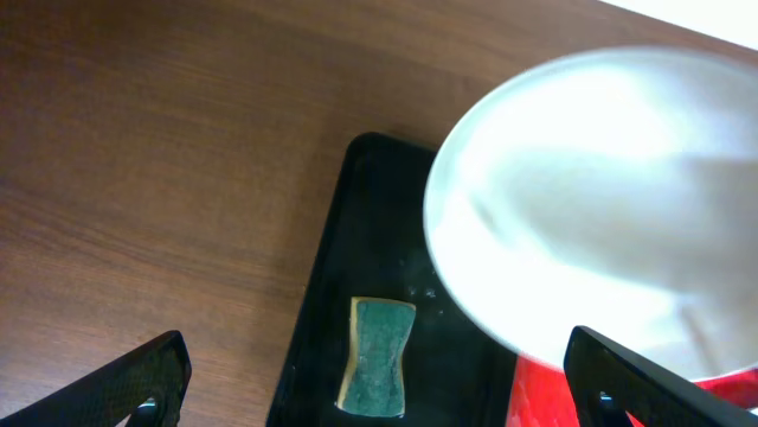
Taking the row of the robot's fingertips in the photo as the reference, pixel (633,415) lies below it.
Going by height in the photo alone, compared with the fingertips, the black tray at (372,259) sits higher.
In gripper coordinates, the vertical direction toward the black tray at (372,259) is down.
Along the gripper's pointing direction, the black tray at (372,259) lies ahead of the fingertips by 0.232m.
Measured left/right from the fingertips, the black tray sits 0.006m to the left.
